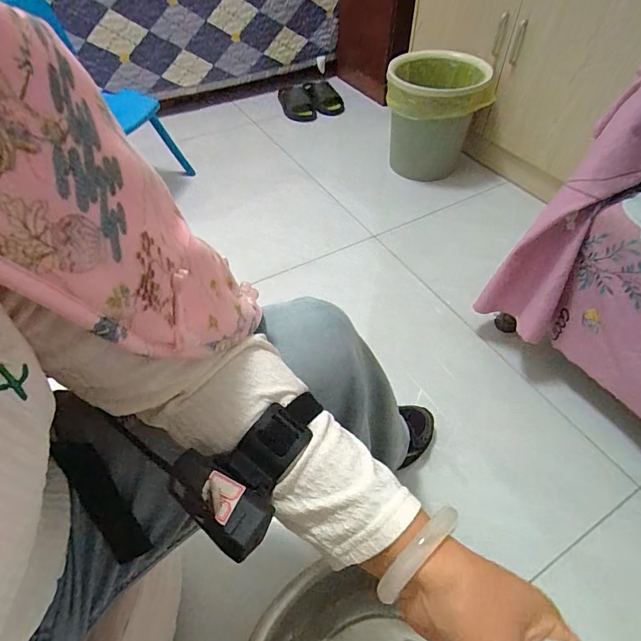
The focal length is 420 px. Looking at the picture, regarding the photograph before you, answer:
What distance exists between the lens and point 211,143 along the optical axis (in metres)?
1.569

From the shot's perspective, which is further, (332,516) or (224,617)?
(224,617)

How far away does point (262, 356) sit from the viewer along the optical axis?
316 mm

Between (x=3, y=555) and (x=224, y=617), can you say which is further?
(x=224, y=617)

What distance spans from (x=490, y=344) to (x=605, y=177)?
0.435 metres

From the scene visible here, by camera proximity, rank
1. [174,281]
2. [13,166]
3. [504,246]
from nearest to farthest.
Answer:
[13,166] < [174,281] < [504,246]

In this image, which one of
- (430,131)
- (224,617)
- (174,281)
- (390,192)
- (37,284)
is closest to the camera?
(37,284)

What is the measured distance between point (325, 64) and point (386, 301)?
56.79 inches

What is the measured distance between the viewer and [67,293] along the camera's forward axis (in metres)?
0.180

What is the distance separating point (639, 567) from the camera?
0.726m

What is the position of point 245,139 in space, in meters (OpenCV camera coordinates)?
(-0.279, -0.673, 1.579)

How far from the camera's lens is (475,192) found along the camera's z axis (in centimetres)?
145.8

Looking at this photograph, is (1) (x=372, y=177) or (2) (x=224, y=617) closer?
(2) (x=224, y=617)

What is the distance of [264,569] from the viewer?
709 mm

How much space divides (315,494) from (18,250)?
0.706 feet

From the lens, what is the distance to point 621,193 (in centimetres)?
71.4

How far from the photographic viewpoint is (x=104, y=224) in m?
0.182

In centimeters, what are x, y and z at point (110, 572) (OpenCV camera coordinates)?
(-18.2, 21.8, 36.7)

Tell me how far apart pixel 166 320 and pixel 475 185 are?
148.1 centimetres

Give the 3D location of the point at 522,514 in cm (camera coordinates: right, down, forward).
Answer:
(37.5, 36.1, 78.3)

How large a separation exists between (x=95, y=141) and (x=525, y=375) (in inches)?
38.58

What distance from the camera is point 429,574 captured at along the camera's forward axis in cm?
25.5

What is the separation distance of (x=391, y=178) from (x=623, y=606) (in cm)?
136.6
